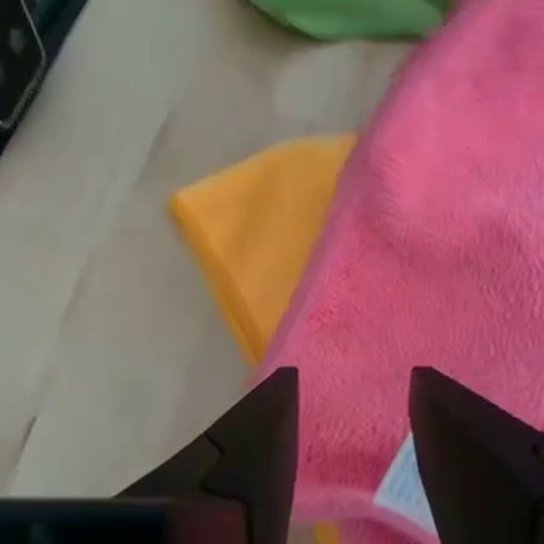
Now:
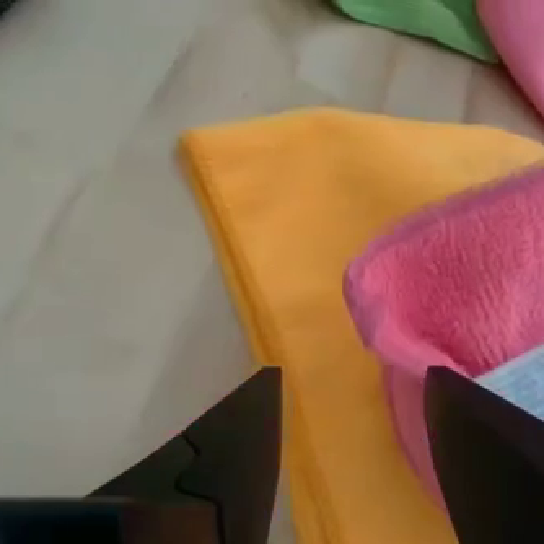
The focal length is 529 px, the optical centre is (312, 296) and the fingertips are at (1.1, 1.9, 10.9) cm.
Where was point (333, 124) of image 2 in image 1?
[303, 154]
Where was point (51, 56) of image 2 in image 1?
[57, 154]
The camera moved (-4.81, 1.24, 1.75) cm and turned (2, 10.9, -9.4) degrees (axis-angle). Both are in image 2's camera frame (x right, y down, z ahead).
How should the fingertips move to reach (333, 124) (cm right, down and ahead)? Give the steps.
Match in image 1: (303, 154)
Lens distortion: small
Corrected for the turn = (303, 154) rotated by (-2, -10.9, 9.4) degrees = (224, 163)
Parallax in x = 224 - 333 = -109 px
Pixels from centre = 224 - 312 = -88 px
Depth = (focal length · move right - pixels from centre · move ahead) / parallax = (529 · (-4.81) - (-88) · 1.75) / (-109) = (-2544.49 - (-154)) / (-109) = -2390.49 / (-109) = 21.9 cm
Right of the camera = (x - centre x) · depth / focal length = (333 - 312) · 21.9 / 529 = 0.9 cm
Down from the camera = (y - centre y) · depth / focal length = (124 - 296) · 21.9 / 529 = -7.1 cm
From the fingertips = (right, down, depth) - fingertips = (0.9, -7.1, 21.9) - (1.1, 1.9, 10.9) = (-0.2, -9.0, 11.0) cm
Between the fingers? no
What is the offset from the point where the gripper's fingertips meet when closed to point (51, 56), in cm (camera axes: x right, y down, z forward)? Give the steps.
Match in image 1: (57, 154)
Lens distortion: small
Corrected for the turn = (57, 154) rotated by (-2, -10.9, 9.4) degrees = (-47, 106)
Parallax in x = -47 - 51 = -98 px
Pixels from centre = -47 - 312 = -359 px
Depth = (focal length · move right - pixels from centre · move ahead) / parallax = (529 · (-4.81) - (-359) · 1.75) / (-98) = (-2544.49 - (-628.25)) / (-98) = -1916.24 / (-98) = 19.6 cm
Right of the camera = (x - centre x) · depth / focal length = (51 - 312) · 19.6 / 529 = -9.7 cm
Down from the camera = (y - centre y) · depth / focal length = (56 - 296) · 19.6 / 529 = -8.9 cm
From the fingertips = (right, down, depth) - fingertips = (-9.7, -8.9, 19.6) - (1.1, 1.9, 10.9) = (-10.8, -10.8, 8.7) cm
Between the fingers? no
